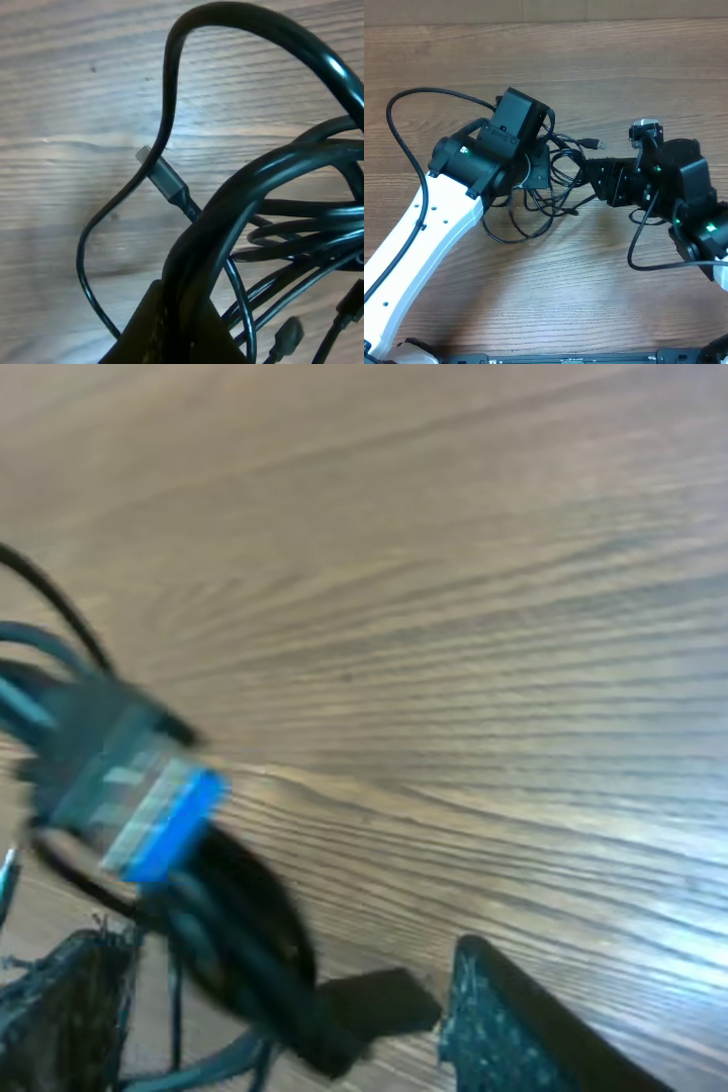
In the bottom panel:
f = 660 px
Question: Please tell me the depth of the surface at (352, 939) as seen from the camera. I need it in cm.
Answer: 29.2

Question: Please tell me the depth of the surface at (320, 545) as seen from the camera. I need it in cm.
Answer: 38.9

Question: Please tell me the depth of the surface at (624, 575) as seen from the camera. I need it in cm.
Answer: 28.6

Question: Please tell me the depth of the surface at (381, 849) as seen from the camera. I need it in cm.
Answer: 30.0

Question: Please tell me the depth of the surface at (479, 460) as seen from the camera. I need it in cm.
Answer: 34.9

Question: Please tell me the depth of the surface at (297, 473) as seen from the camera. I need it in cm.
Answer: 42.4

